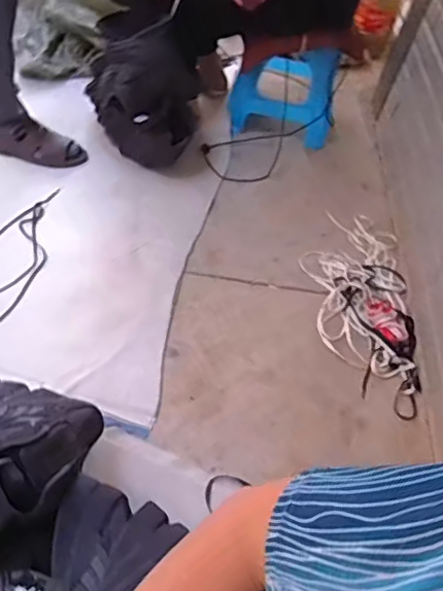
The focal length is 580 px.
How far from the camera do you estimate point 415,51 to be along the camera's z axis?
71.03 inches

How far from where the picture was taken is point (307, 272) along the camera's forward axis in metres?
1.431

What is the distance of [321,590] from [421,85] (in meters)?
1.682

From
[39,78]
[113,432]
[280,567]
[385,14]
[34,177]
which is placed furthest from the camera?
[385,14]

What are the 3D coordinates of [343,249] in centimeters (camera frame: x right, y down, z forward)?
(30.5, -11.5, 150.7)

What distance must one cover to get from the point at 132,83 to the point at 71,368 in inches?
27.46

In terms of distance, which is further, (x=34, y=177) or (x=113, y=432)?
(x=34, y=177)

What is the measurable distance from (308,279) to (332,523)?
1.132 metres

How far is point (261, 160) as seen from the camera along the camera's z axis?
1.715 metres

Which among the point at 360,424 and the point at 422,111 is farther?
the point at 422,111

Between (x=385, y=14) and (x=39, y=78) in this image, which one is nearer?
(x=39, y=78)

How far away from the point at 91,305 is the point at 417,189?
0.874 m

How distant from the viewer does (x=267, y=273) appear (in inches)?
55.60

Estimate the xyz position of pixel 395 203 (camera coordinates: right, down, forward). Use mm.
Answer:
(467, -249, 1637)

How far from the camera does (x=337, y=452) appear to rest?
1.067m

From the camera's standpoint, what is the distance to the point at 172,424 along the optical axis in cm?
104.7

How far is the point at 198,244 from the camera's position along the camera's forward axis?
143.5 centimetres

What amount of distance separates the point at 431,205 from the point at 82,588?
44.66 inches

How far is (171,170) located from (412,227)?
64.1 cm

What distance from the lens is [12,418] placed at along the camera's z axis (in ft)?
2.561

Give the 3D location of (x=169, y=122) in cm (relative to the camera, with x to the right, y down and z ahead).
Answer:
(-13.2, -43.3, 145.7)

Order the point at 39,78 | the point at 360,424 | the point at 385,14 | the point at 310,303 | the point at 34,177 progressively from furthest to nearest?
the point at 385,14
the point at 39,78
the point at 34,177
the point at 310,303
the point at 360,424

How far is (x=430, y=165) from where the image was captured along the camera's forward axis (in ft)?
4.884
